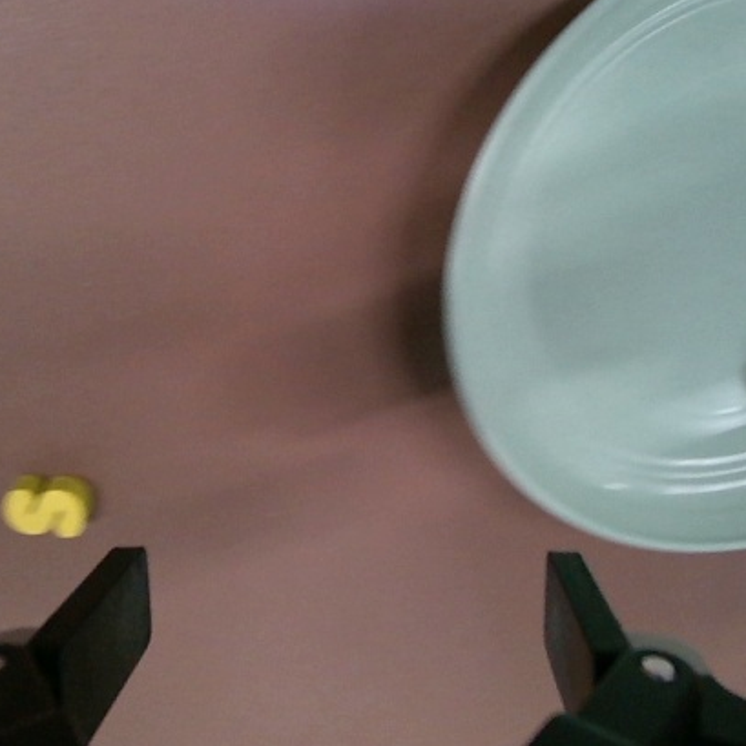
**fingertips to the green plate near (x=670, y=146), forward component along the gripper's pointing direction only? Roughly is fine.**
approx. 0.05 m

**how far to strafe and how far to raise or lower to aim at the green plate
Roughly is fine.**
right: 0.09 m, then up: 0.10 m

